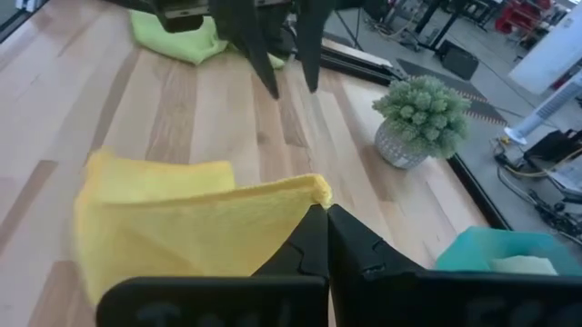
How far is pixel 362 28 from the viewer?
407.2 centimetres

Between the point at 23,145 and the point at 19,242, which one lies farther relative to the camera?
the point at 23,145

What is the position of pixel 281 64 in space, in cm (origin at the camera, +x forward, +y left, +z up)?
(58.7, 2.1, 19.9)

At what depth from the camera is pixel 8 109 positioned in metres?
0.30

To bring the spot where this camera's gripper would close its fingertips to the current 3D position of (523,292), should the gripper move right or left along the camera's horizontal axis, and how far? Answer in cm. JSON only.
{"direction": "right", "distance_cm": 1.7}

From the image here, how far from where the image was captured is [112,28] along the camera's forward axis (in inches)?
18.43

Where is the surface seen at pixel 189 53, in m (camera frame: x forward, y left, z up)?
(0.471, 0.164, 0.179)

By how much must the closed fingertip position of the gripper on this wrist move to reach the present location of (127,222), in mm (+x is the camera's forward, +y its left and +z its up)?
(120, 139, -27)

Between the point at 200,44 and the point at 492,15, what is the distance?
6.04 meters

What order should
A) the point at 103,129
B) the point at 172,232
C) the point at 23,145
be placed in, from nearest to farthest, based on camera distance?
the point at 172,232, the point at 23,145, the point at 103,129

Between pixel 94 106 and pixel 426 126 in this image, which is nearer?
pixel 94 106

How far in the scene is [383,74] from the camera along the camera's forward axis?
2.473 feet

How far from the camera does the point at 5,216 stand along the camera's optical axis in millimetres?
236

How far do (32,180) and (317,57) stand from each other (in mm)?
275

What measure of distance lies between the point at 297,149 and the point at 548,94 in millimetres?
5278

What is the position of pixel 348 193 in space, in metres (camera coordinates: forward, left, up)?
(0.413, -0.079, -0.040)

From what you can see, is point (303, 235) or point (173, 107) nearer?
point (303, 235)

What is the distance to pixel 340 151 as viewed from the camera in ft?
1.57

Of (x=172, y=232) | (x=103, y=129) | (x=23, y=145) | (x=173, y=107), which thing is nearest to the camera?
(x=172, y=232)

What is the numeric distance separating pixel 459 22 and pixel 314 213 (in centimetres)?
625.1

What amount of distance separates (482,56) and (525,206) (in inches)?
133.61

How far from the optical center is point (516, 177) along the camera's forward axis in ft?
8.93

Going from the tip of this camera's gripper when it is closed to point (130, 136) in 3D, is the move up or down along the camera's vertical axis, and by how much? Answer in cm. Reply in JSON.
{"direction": "up", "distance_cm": 5.1}

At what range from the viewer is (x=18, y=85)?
32.6 cm

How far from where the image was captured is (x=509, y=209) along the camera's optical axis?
7.600ft

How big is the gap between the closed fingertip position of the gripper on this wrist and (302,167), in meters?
0.30

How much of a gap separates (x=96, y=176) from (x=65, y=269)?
0.08 m
